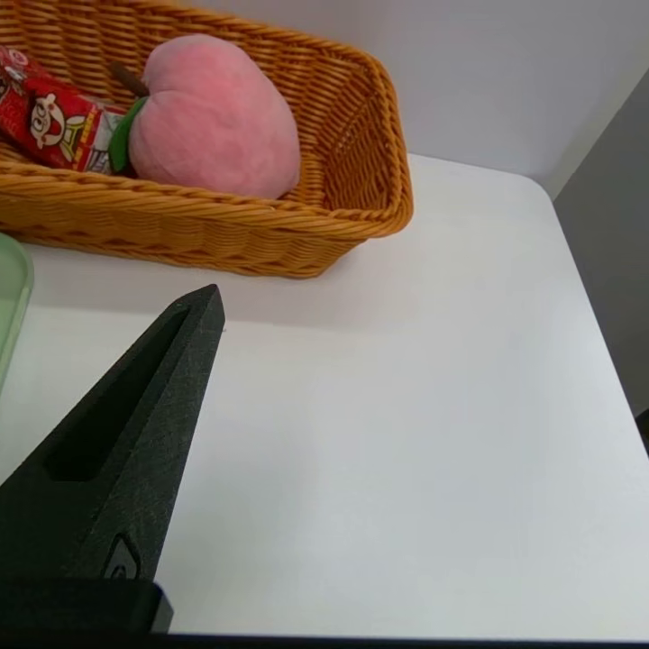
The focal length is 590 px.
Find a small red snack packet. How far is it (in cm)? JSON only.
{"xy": [58, 123], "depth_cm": 34.3}
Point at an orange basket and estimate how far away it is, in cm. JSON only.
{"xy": [13, 201], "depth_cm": 30.1}
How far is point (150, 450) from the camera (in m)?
0.08
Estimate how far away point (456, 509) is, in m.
0.34
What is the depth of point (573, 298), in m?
0.48
